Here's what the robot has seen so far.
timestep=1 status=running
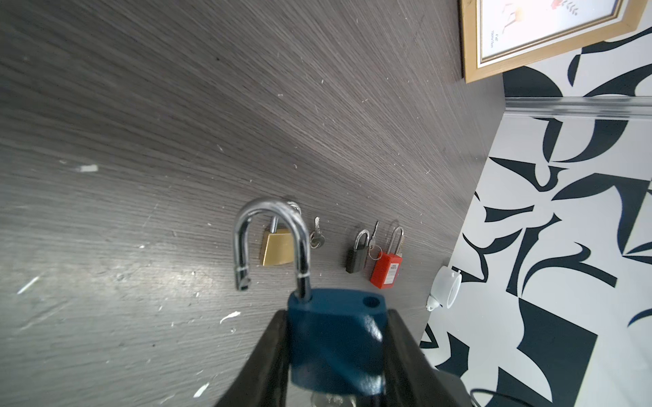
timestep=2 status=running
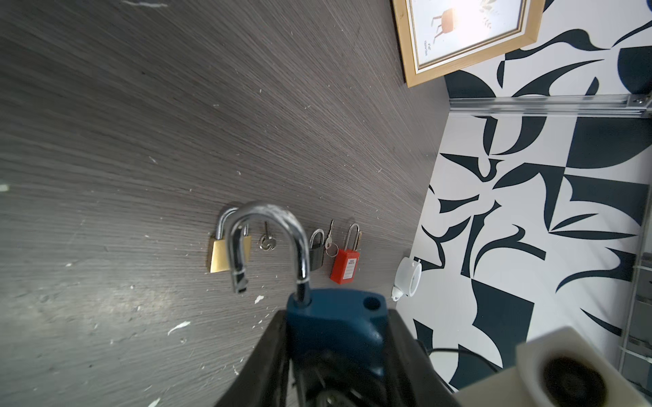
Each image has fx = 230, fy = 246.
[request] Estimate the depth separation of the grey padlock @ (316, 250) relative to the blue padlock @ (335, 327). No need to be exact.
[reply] About 21 cm further away.
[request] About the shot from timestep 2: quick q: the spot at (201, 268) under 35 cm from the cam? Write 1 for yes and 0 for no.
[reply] 1
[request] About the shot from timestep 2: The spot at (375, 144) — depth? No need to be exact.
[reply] The camera is 38 cm from the spot at (375, 144).
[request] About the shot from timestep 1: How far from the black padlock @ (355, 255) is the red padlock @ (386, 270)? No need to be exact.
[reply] It comes to 7 cm.
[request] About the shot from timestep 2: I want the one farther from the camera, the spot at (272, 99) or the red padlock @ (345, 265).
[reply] I'd go with the red padlock @ (345, 265).
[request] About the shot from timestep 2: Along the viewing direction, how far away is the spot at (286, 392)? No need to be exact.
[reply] Close to 8 cm.
